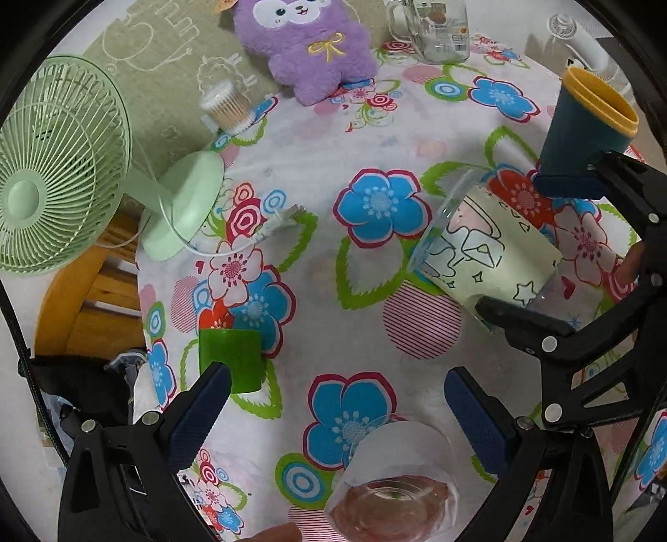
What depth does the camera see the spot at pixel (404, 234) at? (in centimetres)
19.1

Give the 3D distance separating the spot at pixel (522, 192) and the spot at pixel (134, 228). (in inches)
21.8

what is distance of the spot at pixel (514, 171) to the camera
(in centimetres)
17.0

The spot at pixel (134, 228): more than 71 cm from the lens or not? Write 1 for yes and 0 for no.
0

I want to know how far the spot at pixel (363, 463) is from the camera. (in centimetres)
10.8

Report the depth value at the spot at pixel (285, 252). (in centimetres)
22.2

